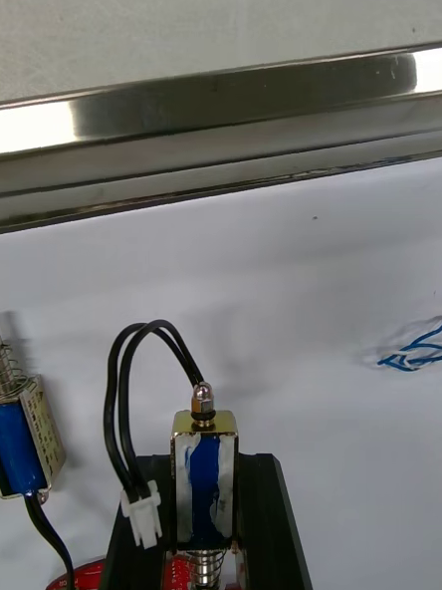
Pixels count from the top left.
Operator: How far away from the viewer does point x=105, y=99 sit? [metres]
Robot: 0.080 metres.
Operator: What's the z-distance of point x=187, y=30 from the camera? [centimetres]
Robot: 10.7 centimetres.
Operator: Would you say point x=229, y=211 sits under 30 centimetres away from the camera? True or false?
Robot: True.
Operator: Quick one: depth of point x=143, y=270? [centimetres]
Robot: 11.5 centimetres.
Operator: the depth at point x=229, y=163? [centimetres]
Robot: 10.5 centimetres.
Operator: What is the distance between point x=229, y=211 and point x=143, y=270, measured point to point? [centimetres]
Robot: 3.1 centimetres.
